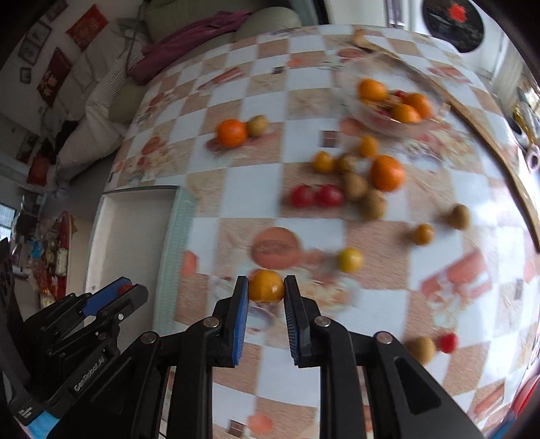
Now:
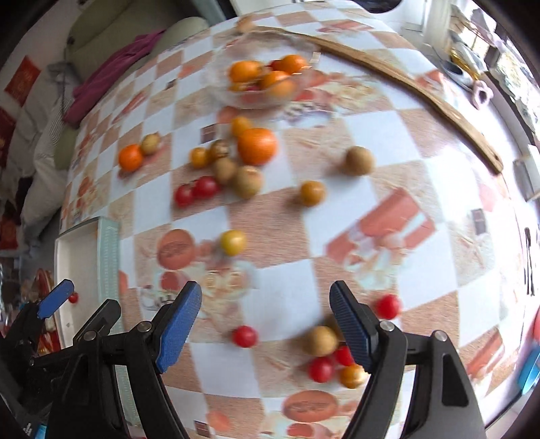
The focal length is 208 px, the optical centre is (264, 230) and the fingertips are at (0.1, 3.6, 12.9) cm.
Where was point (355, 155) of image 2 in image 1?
[461, 212]
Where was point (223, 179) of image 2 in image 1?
[353, 195]
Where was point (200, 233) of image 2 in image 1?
[311, 240]
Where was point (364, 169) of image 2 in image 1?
[463, 225]
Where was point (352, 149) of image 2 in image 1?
[458, 206]
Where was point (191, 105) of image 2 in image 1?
[306, 101]
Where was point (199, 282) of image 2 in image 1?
[298, 289]
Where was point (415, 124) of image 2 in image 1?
[497, 194]
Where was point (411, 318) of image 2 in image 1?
[457, 356]
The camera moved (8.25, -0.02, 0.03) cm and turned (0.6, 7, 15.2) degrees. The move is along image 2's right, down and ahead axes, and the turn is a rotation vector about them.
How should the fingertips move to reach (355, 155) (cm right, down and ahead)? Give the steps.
Match in image 1: (461, 212)
Lens distortion: too large to triangulate
Depth ≈ 14.5 cm
Right of the camera ≈ 7.2 cm
Down from the camera ≈ -5.9 cm
From the fingertips = (right, down, depth) - fingertips = (7.2, -5.9, 14.5) - (0.1, 3.6, 12.9) = (7.1, -9.5, 1.6) cm
Between the fingers? no
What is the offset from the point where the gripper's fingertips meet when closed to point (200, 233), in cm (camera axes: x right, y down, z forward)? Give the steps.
Match in image 1: (311, 240)
Lens distortion: small
With the camera's turn undone = (311, 240) rotated by (-0.6, -7, -15.2) degrees = (286, 233)
Disparity in x = 286 - 200 = 86 px
Pixels from centre = 286 - 264 = 22 px
Depth = (focal length · move right - pixels from centre · move ahead) / disparity = (208 · 8.25 - 22 · 0.03) / 86 = (1716 - 0.66) / 86 = 1715.34 / 86 = 19.9 cm
Right of the camera = (x - centre x) · depth / focal length = (200 - 264) · 19.9 / 208 = -6.1 cm
Down from the camera = (y - centre y) · depth / focal length = (233 - 230) · 19.9 / 208 = 0.3 cm
From the fingertips = (right, down, depth) - fingertips = (-6.1, 0.3, 19.9) - (0.1, 3.6, 12.9) = (-6.2, -3.3, 7.0) cm
Between the fingers? no
